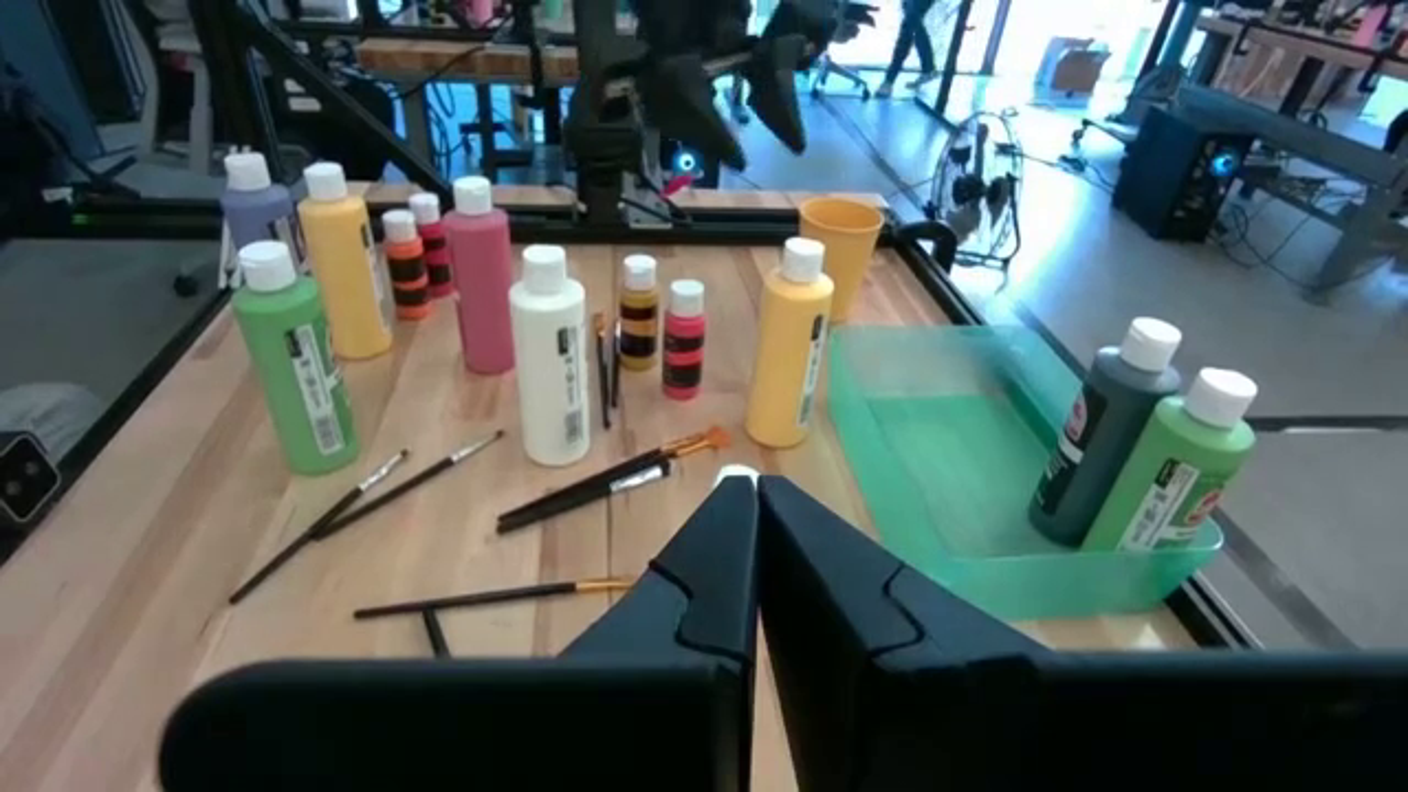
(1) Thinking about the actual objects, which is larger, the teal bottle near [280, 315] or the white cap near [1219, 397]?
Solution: the teal bottle
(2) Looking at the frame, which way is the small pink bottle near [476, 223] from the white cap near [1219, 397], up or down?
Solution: up
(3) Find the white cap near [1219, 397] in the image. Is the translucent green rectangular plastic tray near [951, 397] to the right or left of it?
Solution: left
